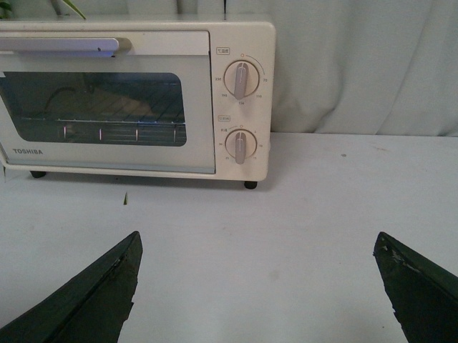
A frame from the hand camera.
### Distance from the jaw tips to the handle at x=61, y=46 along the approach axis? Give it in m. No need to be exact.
0.23 m

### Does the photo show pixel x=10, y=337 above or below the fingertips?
below

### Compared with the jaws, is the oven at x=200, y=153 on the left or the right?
left

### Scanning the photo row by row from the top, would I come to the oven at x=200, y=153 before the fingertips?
yes

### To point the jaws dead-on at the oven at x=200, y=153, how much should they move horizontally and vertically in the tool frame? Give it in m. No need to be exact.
left: 0.04 m, down: 0.08 m

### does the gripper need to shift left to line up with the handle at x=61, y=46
yes

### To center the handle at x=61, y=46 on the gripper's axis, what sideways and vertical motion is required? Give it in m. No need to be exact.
left: 0.17 m, up: 0.04 m

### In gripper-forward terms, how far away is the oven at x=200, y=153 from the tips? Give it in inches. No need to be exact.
9 in

